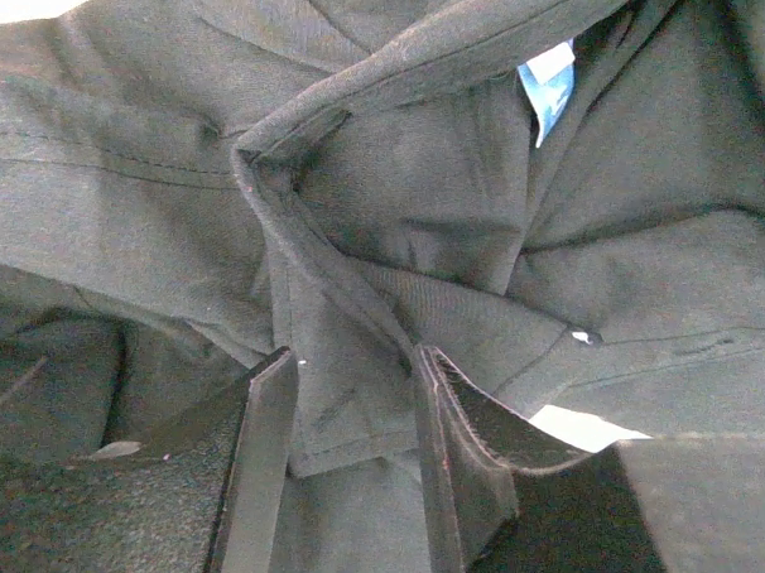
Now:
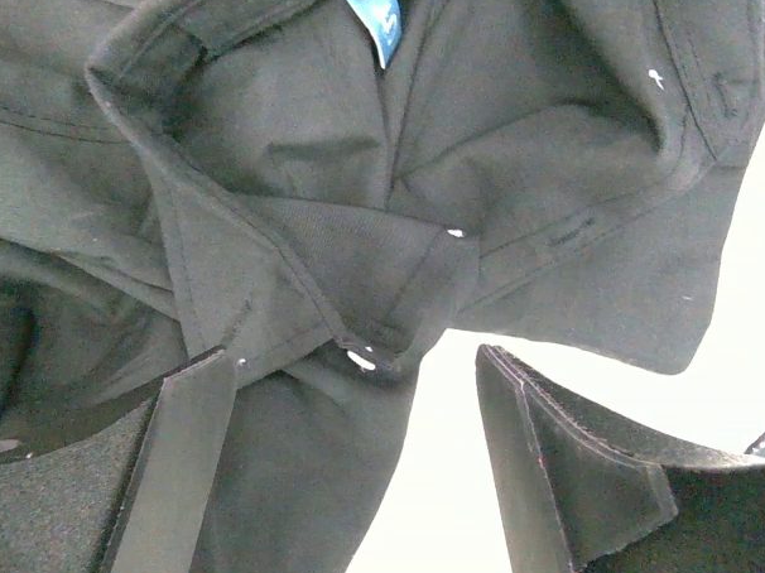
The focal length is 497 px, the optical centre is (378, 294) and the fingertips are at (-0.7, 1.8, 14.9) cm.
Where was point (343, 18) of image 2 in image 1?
[508, 97]
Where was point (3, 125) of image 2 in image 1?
[130, 180]
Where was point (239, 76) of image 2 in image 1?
[379, 141]
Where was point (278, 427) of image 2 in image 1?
[360, 502]
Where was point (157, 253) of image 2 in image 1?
[264, 318]
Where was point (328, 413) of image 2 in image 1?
[408, 488]
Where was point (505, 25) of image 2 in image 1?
[682, 110]
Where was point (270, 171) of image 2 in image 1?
[392, 239]
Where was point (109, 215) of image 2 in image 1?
[222, 277]
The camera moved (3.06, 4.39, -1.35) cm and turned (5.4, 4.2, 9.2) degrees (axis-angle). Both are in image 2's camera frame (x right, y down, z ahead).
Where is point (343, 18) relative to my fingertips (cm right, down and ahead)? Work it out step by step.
Same point in image 1: (508, 97)
Lens distortion: small
Without the rotation = (508, 97) rotated by (-5.4, -4.2, -9.2) degrees = (438, 137)
Shift in y = 137 - 18 = 119 px
Pixels from centre = 137 - 294 = -157 px
Depth = (focal length · move down - pixels from centre · move ahead) / shift = (497 · 4.39 - (-157) · (-1.35)) / 119 = (2181.83 - 211.95) / 119 = 1969.88 / 119 = 16.6 cm
Right of the camera = (x - centre x) · depth / focal length = (343 - 378) · 16.6 / 497 = -1.2 cm
Down from the camera = (y - centre y) · depth / focal length = (18 - 294) · 16.6 / 497 = -9.2 cm
Offset = (right, down, depth) - fingertips = (-1.2, -9.2, 16.6) - (-0.7, 1.8, 14.9) = (-0.5, -11.0, 1.7) cm
Between the fingers? no
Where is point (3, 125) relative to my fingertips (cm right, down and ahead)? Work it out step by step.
Same point in image 1: (130, 180)
Lens distortion: small
Without the rotation = (130, 180) rotated by (-5.4, -4.2, -9.2) degrees = (75, 269)
Shift in y = 269 - 125 = 144 px
Pixels from centre = 269 - 294 = -25 px
Depth = (focal length · move down - pixels from centre · move ahead) / shift = (497 · 4.39 - (-25) · (-1.35)) / 144 = (2181.83 - 33.75) / 144 = 2148.08 / 144 = 14.9 cm
Right of the camera ≈ -11.4 cm
Down from the camera ≈ -5.1 cm
Offset = (right, down, depth) - fingertips = (-11.4, -5.1, 14.9) - (-0.7, 1.8, 14.9) = (-10.7, -6.9, 0.0) cm
Between the fingers? no
